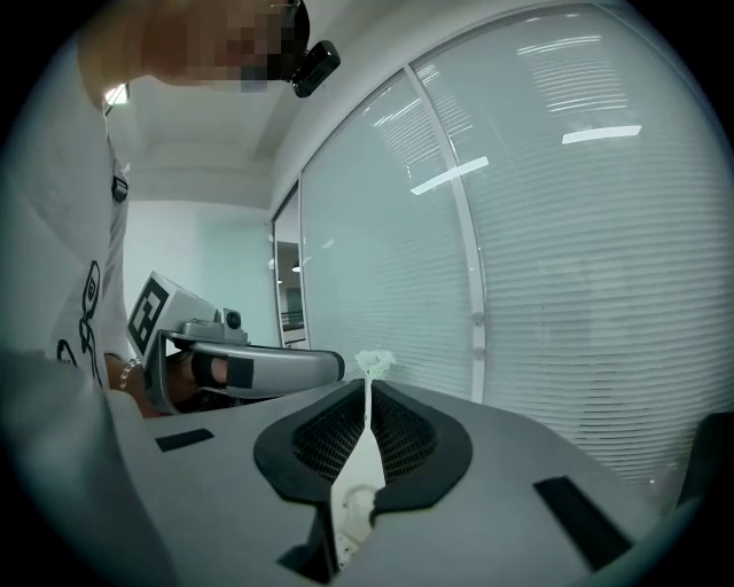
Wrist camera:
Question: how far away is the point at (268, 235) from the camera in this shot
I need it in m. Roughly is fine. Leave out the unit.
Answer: 1.83

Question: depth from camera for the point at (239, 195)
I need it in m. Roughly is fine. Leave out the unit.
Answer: 1.58

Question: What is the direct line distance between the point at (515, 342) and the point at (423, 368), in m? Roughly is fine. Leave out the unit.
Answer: 0.29

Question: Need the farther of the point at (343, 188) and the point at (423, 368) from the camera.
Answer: point at (343, 188)

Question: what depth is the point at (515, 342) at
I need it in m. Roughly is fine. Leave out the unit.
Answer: 0.34

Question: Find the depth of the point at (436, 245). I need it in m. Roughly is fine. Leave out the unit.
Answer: 0.50

